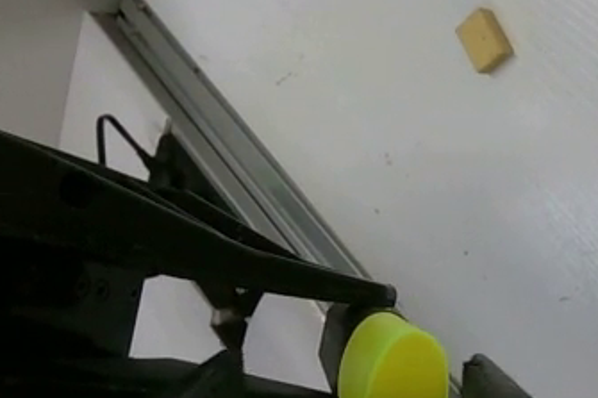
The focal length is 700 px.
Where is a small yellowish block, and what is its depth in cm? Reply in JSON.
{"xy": [488, 45], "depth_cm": 41.8}
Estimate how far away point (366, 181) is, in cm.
52.6
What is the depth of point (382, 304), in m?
0.180
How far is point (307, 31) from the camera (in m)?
0.539
